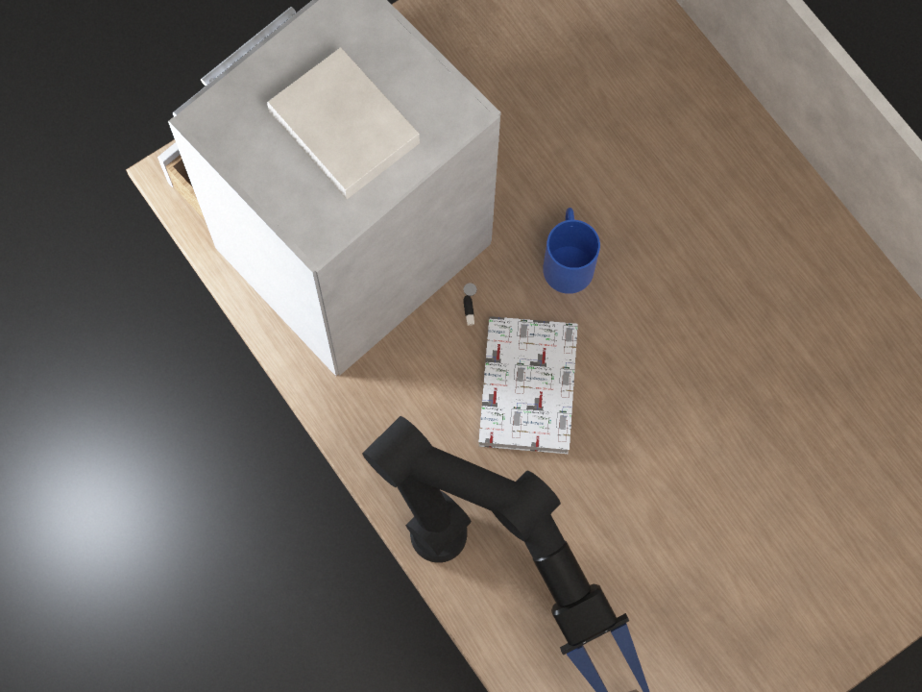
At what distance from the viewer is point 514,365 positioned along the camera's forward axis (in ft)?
8.617

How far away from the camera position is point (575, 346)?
2636 mm

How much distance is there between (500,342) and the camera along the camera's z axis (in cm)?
263.7

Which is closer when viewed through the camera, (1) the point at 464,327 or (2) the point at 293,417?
(1) the point at 464,327

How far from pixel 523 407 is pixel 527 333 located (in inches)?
4.77

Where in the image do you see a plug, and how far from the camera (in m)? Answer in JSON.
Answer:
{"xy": [469, 310], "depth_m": 2.668}

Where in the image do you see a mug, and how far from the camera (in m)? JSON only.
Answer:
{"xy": [570, 255], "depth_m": 2.707}

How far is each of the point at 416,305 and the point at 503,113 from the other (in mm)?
366

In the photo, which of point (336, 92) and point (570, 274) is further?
point (570, 274)

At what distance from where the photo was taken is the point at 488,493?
7.493 ft

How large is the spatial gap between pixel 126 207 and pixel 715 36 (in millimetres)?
1252

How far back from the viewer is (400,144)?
2.204m

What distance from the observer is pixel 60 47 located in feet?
11.394

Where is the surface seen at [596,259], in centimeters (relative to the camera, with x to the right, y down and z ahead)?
(20.9, -13.4, 260.3)

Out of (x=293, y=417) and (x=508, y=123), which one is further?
(x=293, y=417)

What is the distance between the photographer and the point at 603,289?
2695mm

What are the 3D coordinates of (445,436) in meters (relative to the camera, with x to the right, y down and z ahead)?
(-0.025, 0.141, 2.623)

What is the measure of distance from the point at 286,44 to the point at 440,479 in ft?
2.033

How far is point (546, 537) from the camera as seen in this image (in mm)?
2306
